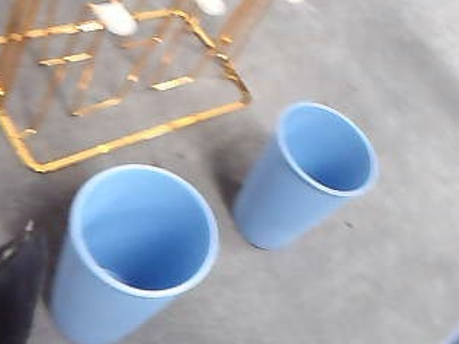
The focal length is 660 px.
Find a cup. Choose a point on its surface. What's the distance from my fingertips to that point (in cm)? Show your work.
Where the fingertips would meet: at (267, 248), depth ~ 13.3 cm
Cup: at (143, 234), depth ~ 42.9 cm
Ahead = object depth - fingertip depth = 42.9 - 13.3 = 29.6 cm
Right of the fingertips ~ -8.1 cm
Down from the fingertips ~ 5.1 cm
Total distance = sqrt(ahead**2 + right**2 + down**2) = sqrt(29.6**2 + (-8.1)**2 + 5.1**2) = 31.1 cm
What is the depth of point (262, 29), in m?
0.715
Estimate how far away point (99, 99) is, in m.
0.552
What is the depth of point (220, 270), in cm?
50.2
